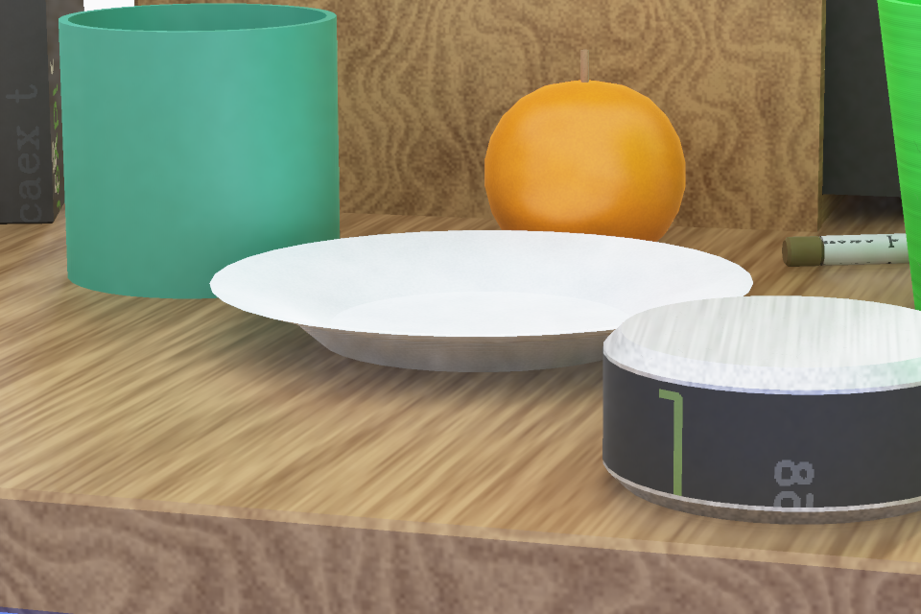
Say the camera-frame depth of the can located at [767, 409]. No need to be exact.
Around 60 cm.
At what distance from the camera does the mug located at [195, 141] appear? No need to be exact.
It's roughly 84 cm from the lens.
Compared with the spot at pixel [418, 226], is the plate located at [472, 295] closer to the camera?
Yes
